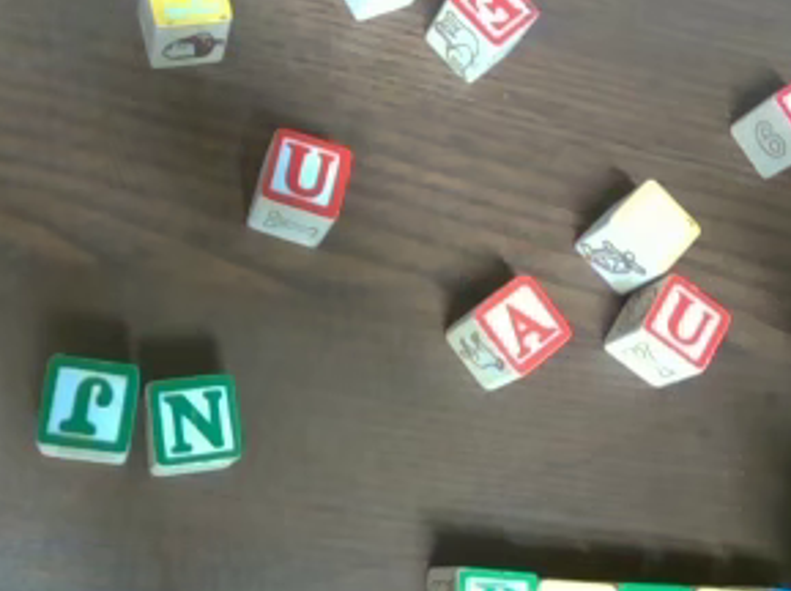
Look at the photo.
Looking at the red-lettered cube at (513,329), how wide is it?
Just about 39 mm.
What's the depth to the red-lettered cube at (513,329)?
Maybe 331 mm.
